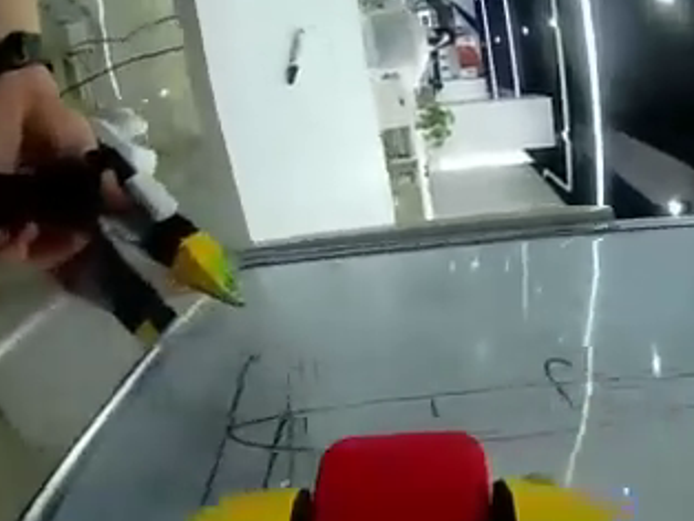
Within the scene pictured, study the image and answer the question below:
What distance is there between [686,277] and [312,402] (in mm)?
218

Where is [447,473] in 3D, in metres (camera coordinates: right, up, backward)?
(0.024, -0.053, -0.104)

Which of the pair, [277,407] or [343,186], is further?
[343,186]

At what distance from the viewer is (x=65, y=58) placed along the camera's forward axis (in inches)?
39.44

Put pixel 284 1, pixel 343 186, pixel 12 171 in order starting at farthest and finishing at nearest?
pixel 343 186 → pixel 284 1 → pixel 12 171

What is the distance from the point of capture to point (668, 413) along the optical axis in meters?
0.13

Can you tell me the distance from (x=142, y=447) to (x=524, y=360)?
16.7 centimetres

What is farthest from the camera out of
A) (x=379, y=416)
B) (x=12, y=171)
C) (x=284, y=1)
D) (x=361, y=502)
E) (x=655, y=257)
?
(x=284, y=1)

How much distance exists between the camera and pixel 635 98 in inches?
122.63

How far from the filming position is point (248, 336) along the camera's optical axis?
0.25 m

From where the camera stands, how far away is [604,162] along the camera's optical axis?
392.3 centimetres

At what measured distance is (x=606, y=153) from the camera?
12.735 ft

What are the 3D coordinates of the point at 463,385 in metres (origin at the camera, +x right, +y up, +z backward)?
(0.046, -0.050, -0.178)

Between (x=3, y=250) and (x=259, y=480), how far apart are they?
20.4 centimetres

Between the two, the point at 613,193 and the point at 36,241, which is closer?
the point at 36,241

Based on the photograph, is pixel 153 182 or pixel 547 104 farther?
pixel 547 104

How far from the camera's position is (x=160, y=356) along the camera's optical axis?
24.5cm

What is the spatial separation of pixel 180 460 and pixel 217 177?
0.32 metres

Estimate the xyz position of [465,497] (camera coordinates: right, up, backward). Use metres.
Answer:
(0.027, -0.056, -0.097)

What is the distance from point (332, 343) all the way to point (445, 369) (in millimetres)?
61

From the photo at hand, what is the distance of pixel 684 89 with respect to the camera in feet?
7.91

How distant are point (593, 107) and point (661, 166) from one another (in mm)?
1178

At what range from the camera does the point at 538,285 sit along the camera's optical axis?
243mm
